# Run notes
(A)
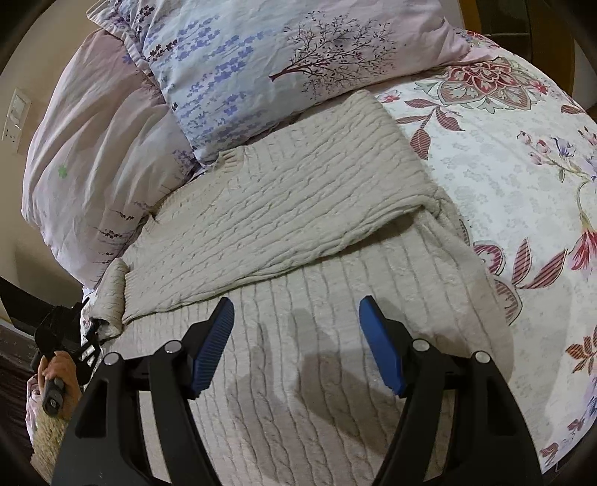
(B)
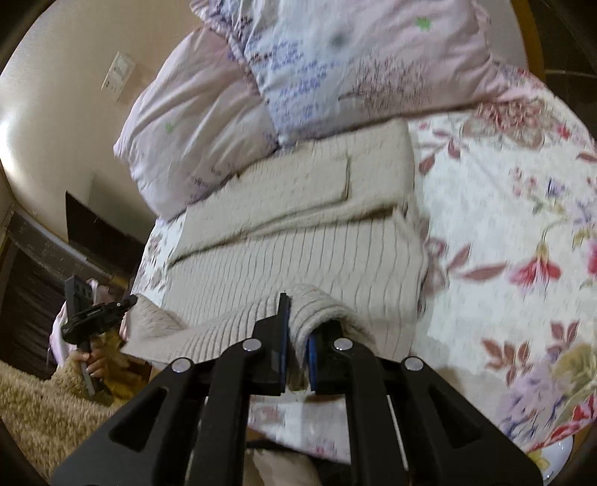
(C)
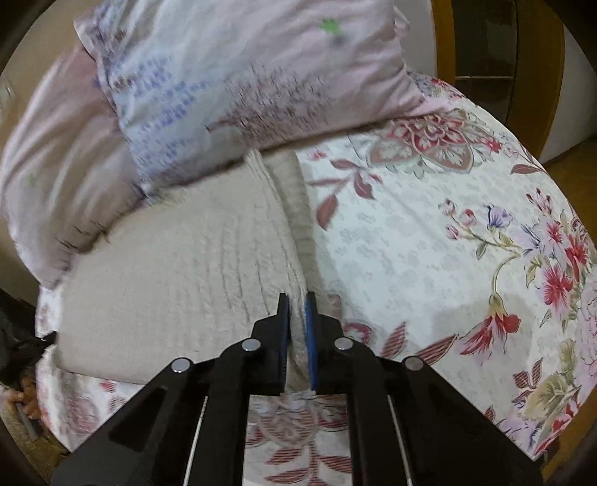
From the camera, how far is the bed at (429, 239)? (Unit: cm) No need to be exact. ~15 cm
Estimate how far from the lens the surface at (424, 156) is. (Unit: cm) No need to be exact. ~20 cm
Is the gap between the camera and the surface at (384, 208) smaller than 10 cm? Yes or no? no
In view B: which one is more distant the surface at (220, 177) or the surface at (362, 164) the surface at (220, 177)
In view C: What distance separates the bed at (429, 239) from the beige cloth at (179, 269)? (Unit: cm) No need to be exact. ~22 cm
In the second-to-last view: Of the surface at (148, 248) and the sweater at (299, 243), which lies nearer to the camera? the sweater at (299, 243)
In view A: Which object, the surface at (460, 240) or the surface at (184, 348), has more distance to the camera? the surface at (460, 240)
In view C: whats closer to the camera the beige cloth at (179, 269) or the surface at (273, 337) the surface at (273, 337)
